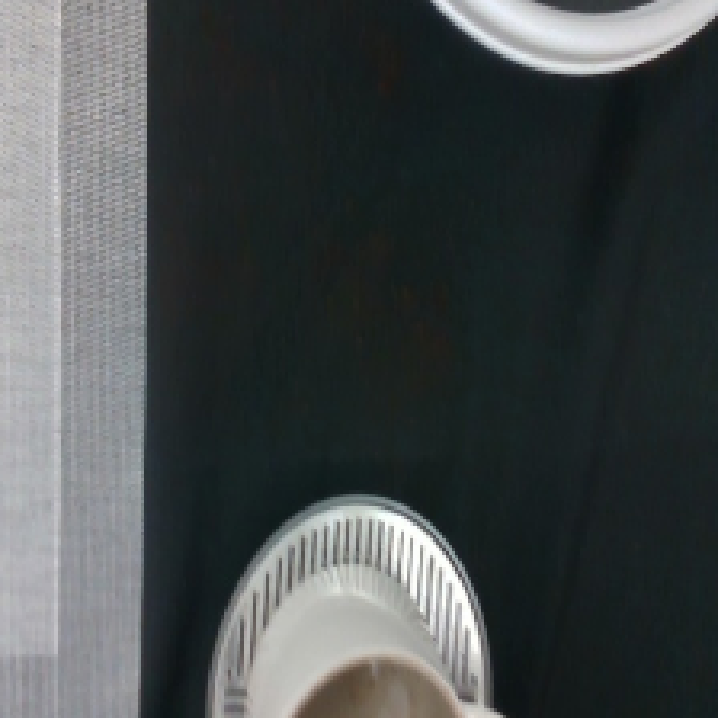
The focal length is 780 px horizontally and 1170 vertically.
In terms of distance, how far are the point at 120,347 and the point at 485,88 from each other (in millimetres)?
216

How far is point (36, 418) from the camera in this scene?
0.405 meters

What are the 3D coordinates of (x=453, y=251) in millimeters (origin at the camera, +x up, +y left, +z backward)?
(40, -46, -436)

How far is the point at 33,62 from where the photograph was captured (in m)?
0.393

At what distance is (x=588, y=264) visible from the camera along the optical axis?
17.71 inches

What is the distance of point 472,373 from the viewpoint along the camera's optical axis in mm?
443

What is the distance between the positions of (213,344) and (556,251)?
0.635ft

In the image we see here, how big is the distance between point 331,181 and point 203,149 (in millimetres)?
67

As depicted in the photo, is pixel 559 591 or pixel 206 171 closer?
pixel 206 171

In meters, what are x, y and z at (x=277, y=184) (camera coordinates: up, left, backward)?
(0.062, 0.050, -0.417)

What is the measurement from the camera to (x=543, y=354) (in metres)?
0.449

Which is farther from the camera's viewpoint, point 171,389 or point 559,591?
point 559,591

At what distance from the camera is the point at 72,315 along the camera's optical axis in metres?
0.404

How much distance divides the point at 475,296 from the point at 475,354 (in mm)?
22

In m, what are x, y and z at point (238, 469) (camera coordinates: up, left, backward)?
(-0.039, 0.071, -0.423)

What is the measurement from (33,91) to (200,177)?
84 millimetres

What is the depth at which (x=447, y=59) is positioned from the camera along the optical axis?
1.404 ft

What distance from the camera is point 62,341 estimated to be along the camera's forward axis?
15.92 inches

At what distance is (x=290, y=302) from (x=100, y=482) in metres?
0.116

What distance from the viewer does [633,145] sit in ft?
1.474

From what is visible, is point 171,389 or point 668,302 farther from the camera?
point 668,302
